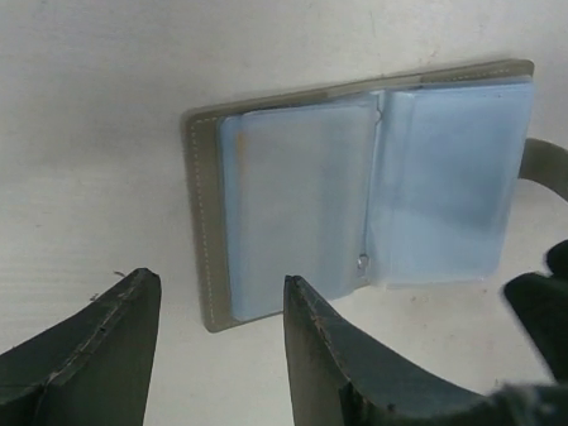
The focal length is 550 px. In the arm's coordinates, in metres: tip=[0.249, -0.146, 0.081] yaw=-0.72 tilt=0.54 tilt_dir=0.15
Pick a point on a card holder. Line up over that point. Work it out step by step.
Card holder: pixel (353, 176)
Where the gripper would land: (155, 181)
Error right in the image ≈ 0.087 m
Error up in the image ≈ -0.009 m
Image right, in the arm's axes = (cos(yaw), sin(yaw)) = (cos(-0.72), sin(-0.72)) = (0.752, -0.659)
Image up, in the arm's axes = (-sin(yaw), cos(yaw)) = (0.659, 0.752)
Move = error right × image right + error up × image up = 0.087 × (0.752, -0.659) + (-0.009) × (0.659, 0.752) = (0.059, -0.064) m
Target = tip + move = (0.249, -0.146) + (0.059, -0.064) = (0.308, -0.210) m
Distance to move = √(0.059² + (-0.064)²) = 0.087 m
Lined up before moving (within 0.02 m)? 0.087 ≥ 0.02, so no
